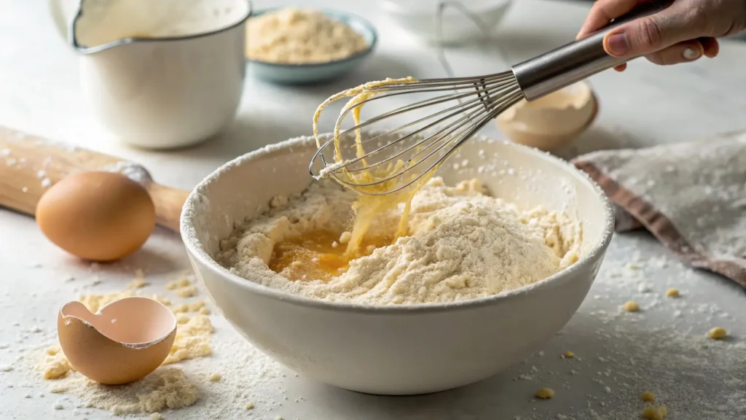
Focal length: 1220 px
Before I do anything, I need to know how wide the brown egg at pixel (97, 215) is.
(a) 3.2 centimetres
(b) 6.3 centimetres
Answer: b
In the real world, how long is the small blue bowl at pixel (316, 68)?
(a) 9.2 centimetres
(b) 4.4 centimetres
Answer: a
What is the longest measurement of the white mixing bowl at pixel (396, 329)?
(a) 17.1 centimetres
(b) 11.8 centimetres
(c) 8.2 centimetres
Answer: a
